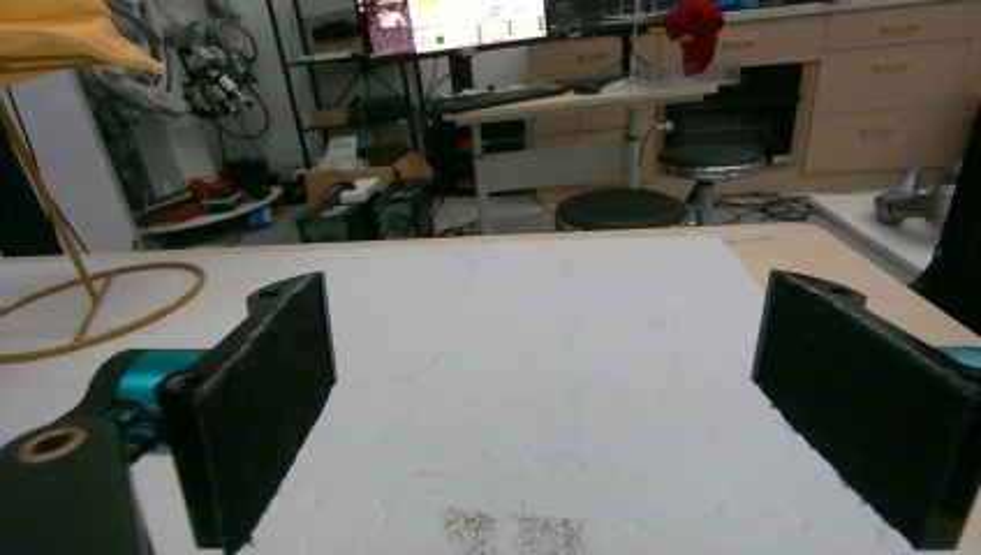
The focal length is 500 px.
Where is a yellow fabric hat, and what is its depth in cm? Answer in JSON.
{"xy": [58, 33], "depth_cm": 27.9}
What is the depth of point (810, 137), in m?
2.344
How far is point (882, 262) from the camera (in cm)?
171.8
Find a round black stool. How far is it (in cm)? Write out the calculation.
Pixel: (616, 209)
Endpoints: (556, 209), (688, 209)
Size in pixels = 688 - 556 = 132 px
Physical size ~ 30.6 cm
Distance from the camera = focal length * physical size / size in pixels = 500 * 30.6 / 132 = 115.9 cm
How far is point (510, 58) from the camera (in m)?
2.848
